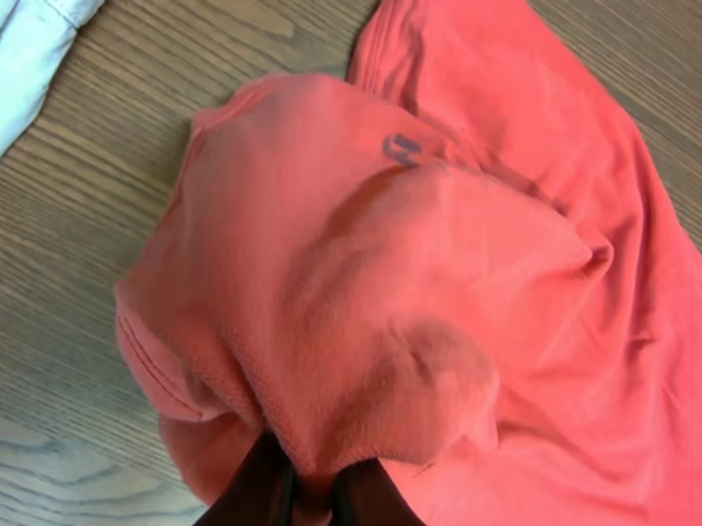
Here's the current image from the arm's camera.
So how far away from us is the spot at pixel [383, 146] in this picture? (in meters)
0.293 m.

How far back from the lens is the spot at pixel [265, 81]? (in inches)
11.1 in.

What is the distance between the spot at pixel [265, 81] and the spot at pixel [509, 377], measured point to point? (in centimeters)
24.5 cm.

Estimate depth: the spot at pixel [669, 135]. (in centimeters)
36.8 cm.

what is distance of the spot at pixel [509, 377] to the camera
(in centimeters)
32.1 cm.

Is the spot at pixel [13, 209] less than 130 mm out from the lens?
No.

